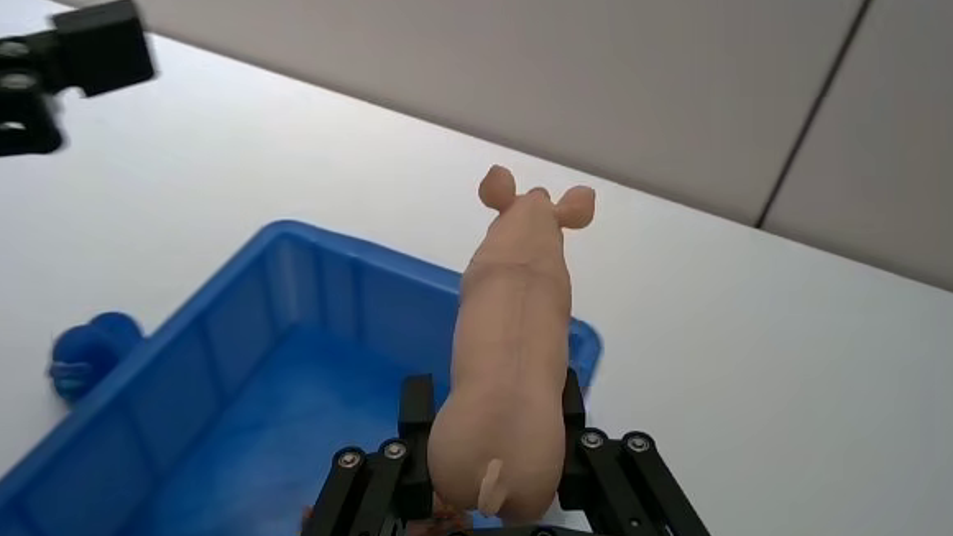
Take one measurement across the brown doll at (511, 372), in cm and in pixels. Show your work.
Real size ≈ 8.2 cm
Edge pixels: (483, 514), (547, 193)
Size in pixels = √((547 − 483)² + (514 − 193)²) = 327 px
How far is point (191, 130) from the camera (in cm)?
51.6
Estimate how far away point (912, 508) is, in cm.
32.2
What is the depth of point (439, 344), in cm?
33.7
